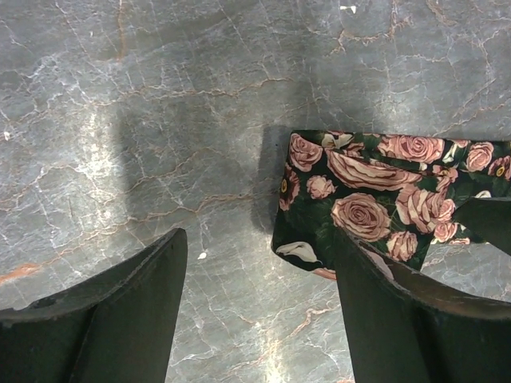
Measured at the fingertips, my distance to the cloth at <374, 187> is 0.053 meters.
